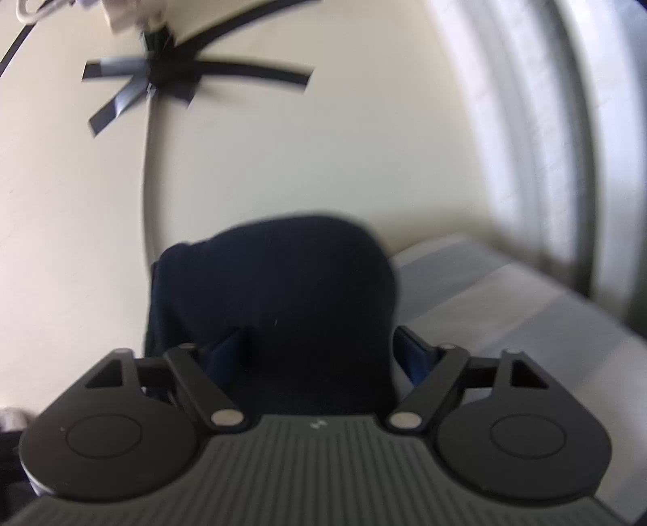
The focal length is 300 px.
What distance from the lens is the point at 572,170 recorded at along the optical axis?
0.191m

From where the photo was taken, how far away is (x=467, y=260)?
0.675ft

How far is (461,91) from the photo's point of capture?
0.206 metres

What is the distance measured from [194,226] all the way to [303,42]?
0.176 metres

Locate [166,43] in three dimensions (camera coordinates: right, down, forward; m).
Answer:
(-0.129, -0.181, 0.173)

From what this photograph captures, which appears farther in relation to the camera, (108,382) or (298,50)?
(298,50)

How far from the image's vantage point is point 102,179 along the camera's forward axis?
21.6cm

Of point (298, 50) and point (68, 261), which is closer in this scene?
point (298, 50)

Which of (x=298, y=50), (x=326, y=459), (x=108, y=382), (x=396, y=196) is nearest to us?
(x=326, y=459)

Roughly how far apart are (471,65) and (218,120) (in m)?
0.218

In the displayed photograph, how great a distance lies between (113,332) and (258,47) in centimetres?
32.0

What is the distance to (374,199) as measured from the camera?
24.0 centimetres

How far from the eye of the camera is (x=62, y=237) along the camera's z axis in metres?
0.232

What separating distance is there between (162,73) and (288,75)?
0.105 m

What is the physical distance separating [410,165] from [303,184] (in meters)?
0.088

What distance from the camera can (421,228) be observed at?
0.825 feet

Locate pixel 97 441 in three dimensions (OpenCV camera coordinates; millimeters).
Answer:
(-45, 34, 40)

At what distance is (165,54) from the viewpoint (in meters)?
0.177

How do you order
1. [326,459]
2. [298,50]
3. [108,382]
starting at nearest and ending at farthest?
[326,459], [108,382], [298,50]

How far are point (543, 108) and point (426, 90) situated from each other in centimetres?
10.2

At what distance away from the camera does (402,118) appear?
216 millimetres

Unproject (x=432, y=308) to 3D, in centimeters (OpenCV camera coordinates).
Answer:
(6.9, 2.7, 18.5)

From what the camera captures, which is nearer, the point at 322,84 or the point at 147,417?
the point at 147,417
